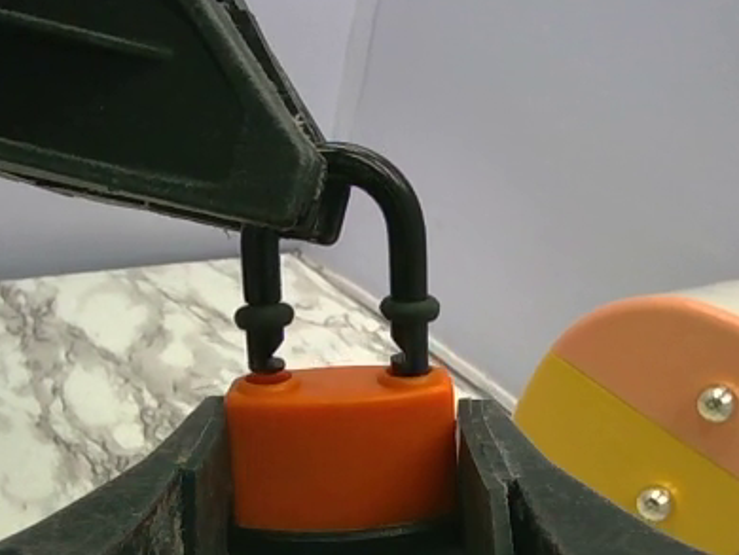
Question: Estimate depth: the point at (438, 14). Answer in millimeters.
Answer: 816 mm

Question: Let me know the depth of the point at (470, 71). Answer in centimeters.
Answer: 79.2 cm

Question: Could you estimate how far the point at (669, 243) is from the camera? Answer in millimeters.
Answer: 658 mm

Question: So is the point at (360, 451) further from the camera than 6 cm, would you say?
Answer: Yes

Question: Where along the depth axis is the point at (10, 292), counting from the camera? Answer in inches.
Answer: 27.3 in

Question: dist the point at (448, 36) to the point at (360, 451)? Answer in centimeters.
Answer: 74.1 cm

